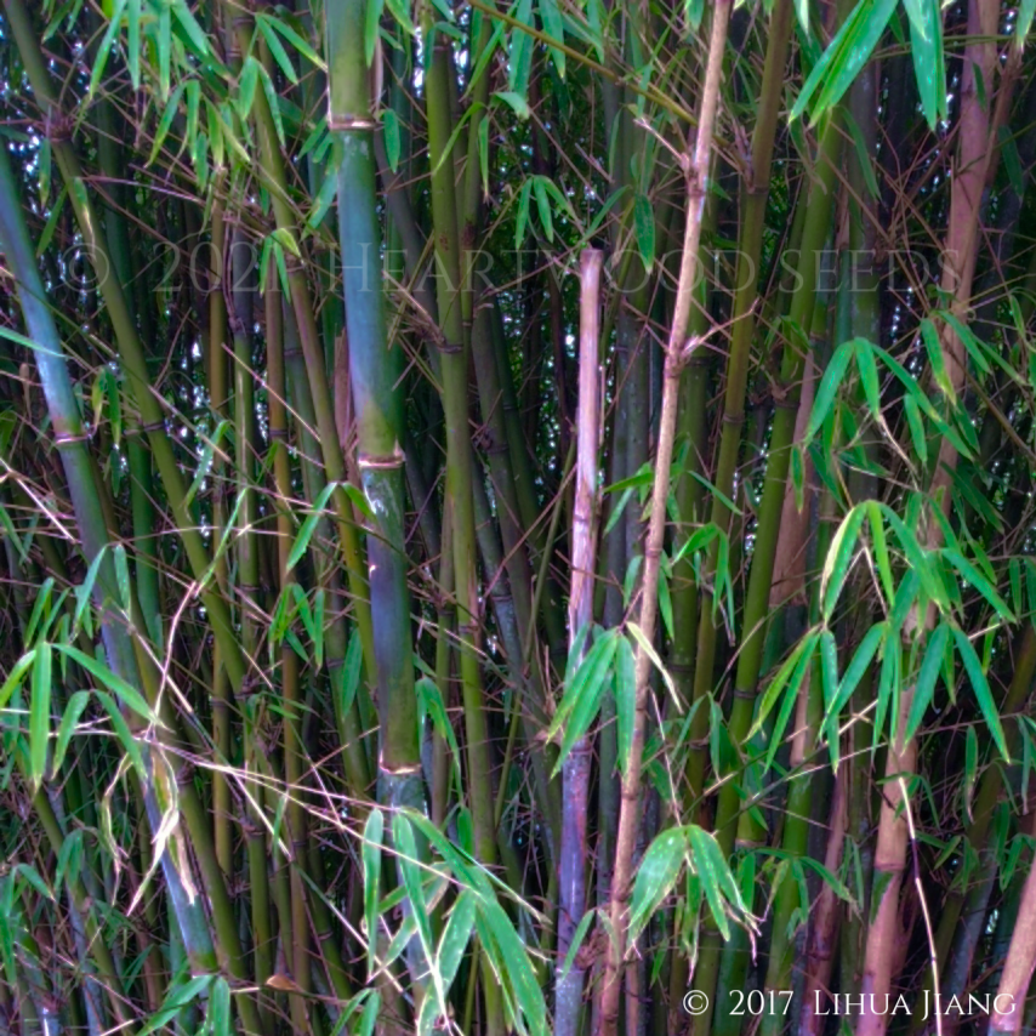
Report the point-to-point distance between the green leaf at 371,881 and the green bamboo cane at 658,502. I need it in meters. -> 0.54
Report the point-to-point distance between the point at 519,584 and the point at 891,131. I need it in meters. -> 0.91
Report the point-to-point distance between the point at 198,112 and the point at 352,72. I need it in meters. -> 0.42
Quick one: depth of the green bamboo cane at 658,502? I need it in meters. -> 1.72
whether the green leaf at 371,881 is farther from the viewer than the point at 519,584
Return a boolean. -> False
5 m — is the point at 891,131 closer than that to the camera? Return a boolean. -> True
Of the point at 198,112 and the point at 352,72, which sits deeper in the scene? -> point at 198,112
